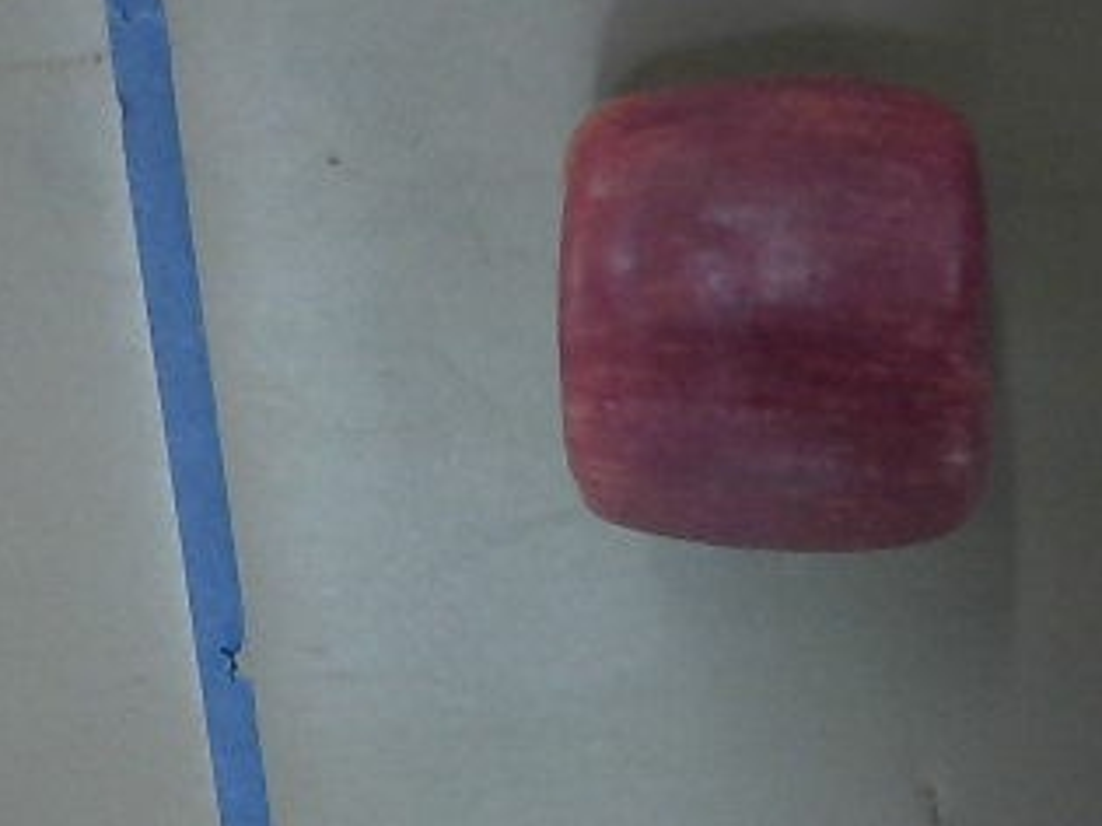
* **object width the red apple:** 6.4 cm
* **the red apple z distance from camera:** 23.4 cm
